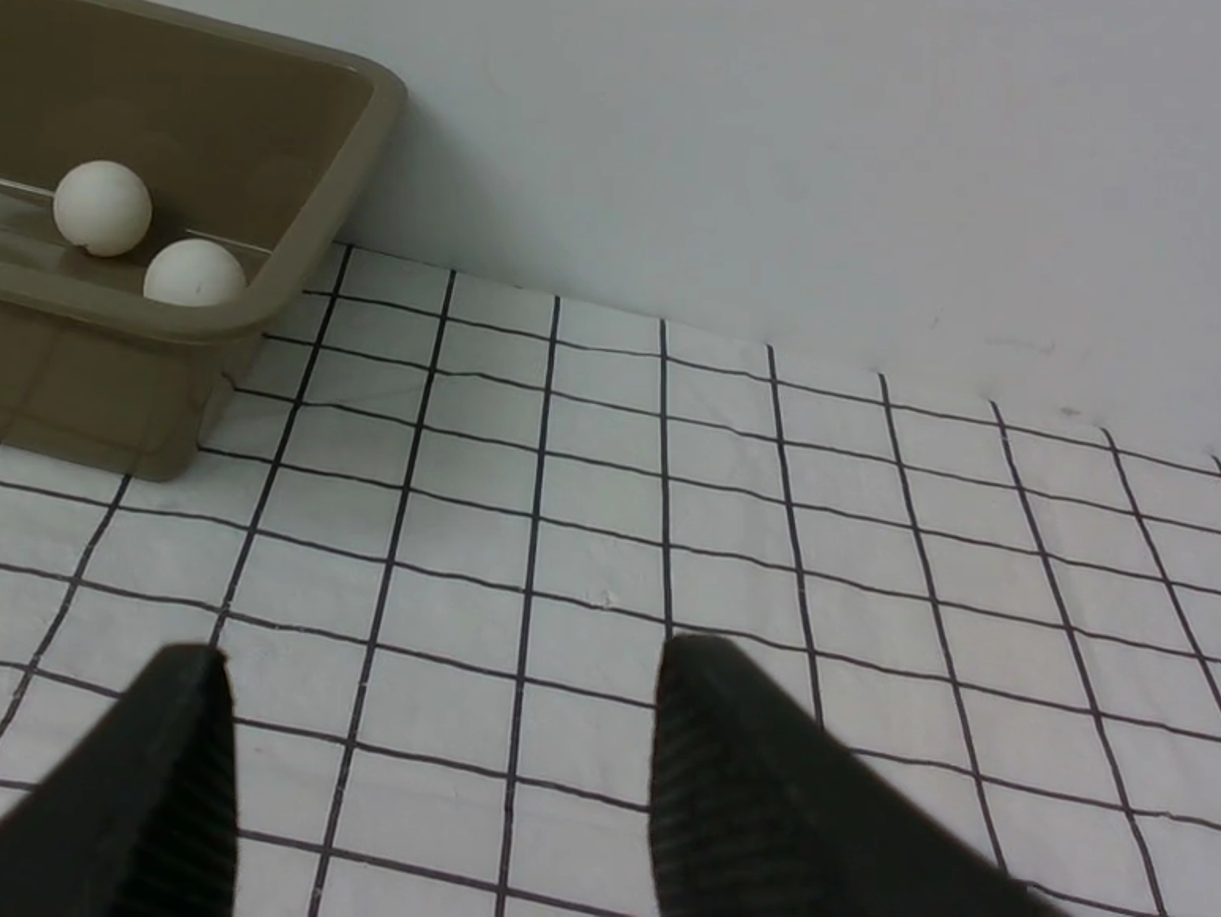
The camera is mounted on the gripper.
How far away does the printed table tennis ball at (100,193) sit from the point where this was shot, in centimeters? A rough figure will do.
59
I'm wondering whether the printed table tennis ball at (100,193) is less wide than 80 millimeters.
Yes
